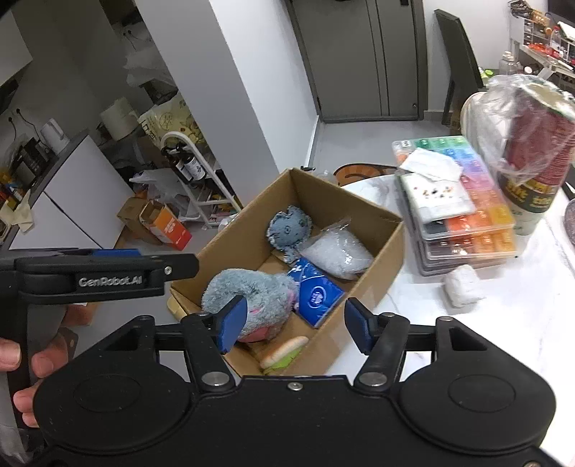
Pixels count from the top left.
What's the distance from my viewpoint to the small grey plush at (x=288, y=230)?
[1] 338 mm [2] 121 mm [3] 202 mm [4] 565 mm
1
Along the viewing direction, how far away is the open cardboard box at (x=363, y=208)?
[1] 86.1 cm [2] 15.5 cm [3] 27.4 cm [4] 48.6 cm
3
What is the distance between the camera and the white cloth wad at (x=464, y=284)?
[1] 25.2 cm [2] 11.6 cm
1
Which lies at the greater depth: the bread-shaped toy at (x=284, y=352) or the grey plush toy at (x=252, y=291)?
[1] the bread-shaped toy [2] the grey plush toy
2
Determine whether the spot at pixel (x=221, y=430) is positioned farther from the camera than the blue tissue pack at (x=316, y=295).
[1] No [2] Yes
1
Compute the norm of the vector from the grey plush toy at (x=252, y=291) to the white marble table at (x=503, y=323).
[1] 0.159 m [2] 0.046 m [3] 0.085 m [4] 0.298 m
4
